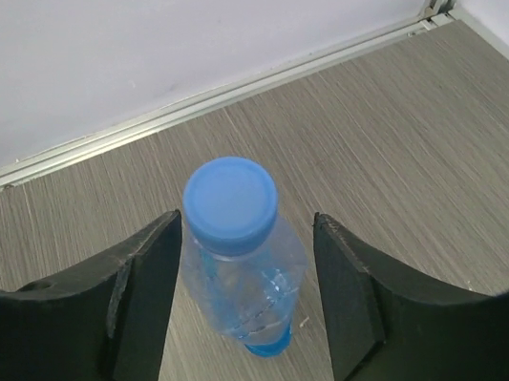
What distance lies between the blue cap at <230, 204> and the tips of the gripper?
about 1.2 inches
